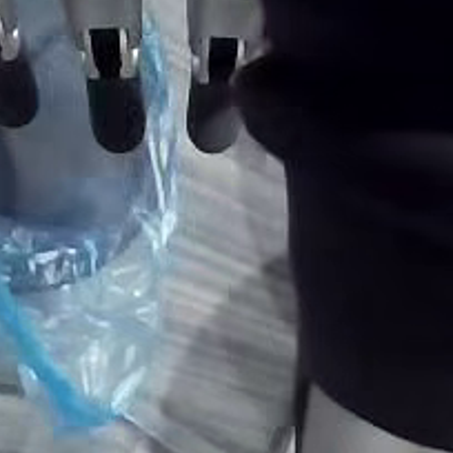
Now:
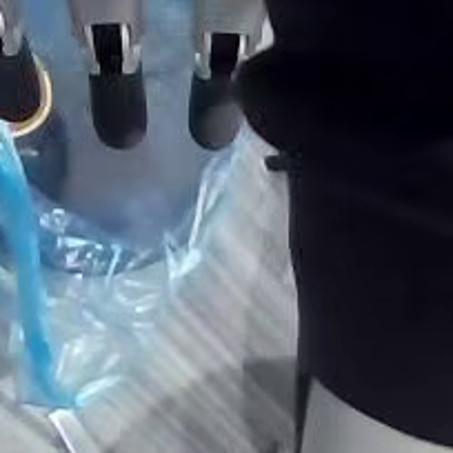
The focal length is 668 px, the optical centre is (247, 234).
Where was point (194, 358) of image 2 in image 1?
[212, 284]
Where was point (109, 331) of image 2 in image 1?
[116, 327]
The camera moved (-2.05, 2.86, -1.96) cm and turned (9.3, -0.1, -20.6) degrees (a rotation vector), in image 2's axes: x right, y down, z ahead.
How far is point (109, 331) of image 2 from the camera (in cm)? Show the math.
Same point in image 1: (116, 327)
Lens distortion: small
With the camera's turn undone = (116, 327) rotated by (-9.3, 0.1, 20.6) degrees = (68, 384)
Disparity in y = 384 - 331 = 53 px
Pixels from centre = 384 - 234 = 150 px
Depth = (focal length * move down - pixels from centre * move ahead) / disparity = (668 * 2.86 - 150 * (-1.96)) / 53 = (1910.48 - (-294)) / 53 = 2204.48 / 53 = 41.6 cm
